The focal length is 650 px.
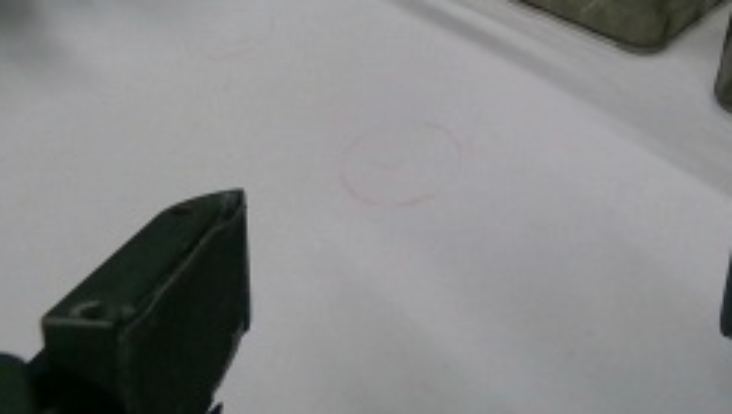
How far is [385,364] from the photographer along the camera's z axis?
0.518 ft

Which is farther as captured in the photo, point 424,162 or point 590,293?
point 424,162

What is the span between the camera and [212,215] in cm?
8.5

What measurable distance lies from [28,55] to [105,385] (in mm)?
282

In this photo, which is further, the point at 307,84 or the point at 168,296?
the point at 307,84

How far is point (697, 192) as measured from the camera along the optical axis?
17.5cm

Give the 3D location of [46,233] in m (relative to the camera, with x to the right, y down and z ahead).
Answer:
(-0.101, 0.008, 0.215)

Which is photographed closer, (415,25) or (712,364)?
(712,364)

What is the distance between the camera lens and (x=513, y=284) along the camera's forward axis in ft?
0.546

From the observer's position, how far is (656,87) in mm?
209

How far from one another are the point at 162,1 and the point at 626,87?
22.3 centimetres

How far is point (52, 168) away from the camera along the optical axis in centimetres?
23.9

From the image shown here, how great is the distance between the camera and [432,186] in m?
0.197

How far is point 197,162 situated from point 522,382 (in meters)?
0.134

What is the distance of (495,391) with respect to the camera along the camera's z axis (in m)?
0.147

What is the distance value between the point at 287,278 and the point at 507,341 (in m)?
0.063

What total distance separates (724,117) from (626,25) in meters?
0.049

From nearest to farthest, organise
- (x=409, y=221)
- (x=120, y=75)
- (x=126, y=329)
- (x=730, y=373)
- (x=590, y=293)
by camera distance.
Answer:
(x=126, y=329)
(x=730, y=373)
(x=590, y=293)
(x=409, y=221)
(x=120, y=75)

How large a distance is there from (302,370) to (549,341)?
60mm

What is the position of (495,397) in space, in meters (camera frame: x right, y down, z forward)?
(0.030, 0.043, 0.146)

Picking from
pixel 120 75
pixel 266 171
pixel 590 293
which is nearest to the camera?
pixel 590 293

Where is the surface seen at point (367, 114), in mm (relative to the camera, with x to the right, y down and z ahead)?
(1, -33, 228)

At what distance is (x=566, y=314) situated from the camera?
0.157 m
